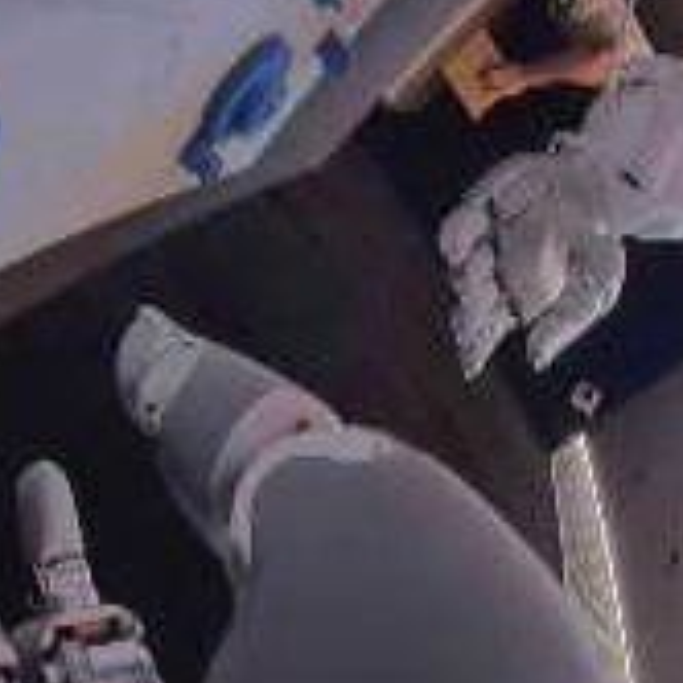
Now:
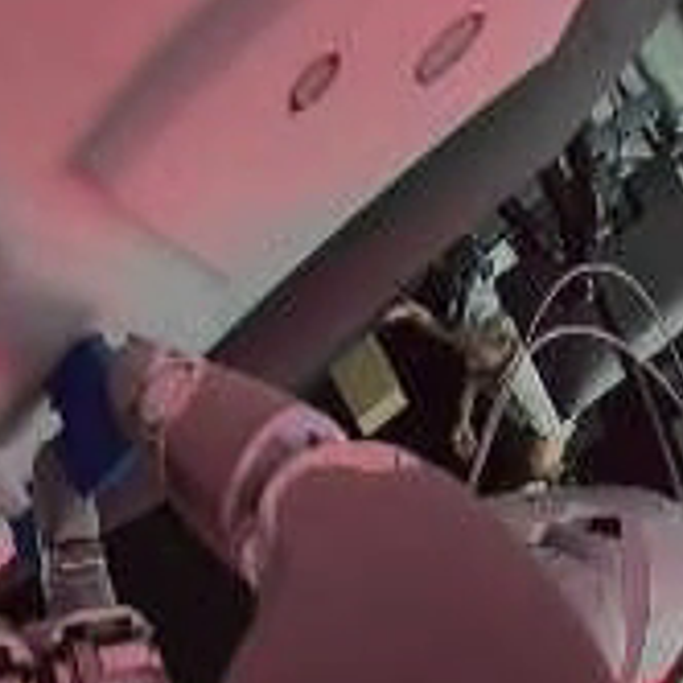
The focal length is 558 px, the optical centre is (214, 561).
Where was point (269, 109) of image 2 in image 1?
out of view
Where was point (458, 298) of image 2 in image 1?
out of view
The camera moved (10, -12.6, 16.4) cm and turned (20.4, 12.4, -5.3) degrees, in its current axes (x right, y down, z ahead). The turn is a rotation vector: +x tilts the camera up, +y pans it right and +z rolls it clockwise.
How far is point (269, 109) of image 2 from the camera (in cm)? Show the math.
Same point in image 1: out of view, so can't triangulate
Depth: about 9.4 cm
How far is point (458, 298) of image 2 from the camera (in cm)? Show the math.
Same point in image 1: out of view, so can't triangulate
Depth: about 121.3 cm
